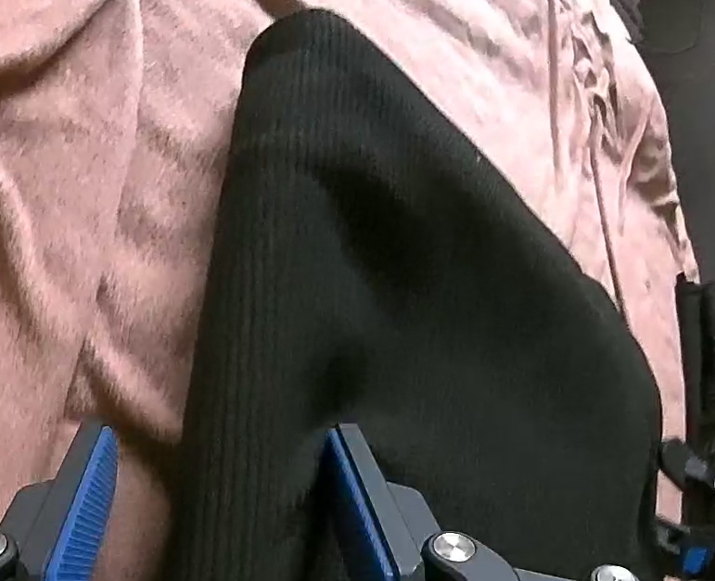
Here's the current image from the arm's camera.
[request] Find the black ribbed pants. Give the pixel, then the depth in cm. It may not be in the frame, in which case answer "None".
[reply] (396, 274), 16.0cm
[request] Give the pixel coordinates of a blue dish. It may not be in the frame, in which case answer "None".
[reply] None
